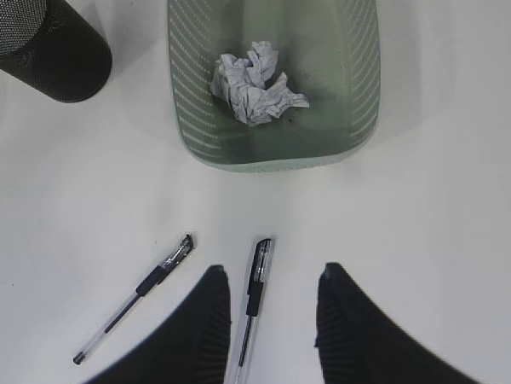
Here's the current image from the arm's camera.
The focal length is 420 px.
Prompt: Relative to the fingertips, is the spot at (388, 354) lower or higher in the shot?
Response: Lower

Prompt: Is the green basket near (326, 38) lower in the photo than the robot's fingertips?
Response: No

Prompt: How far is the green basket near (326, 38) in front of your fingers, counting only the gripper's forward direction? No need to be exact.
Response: 0.31 m

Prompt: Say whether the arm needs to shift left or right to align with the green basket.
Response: Right

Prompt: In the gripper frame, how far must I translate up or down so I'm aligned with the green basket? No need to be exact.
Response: 0.04 m up

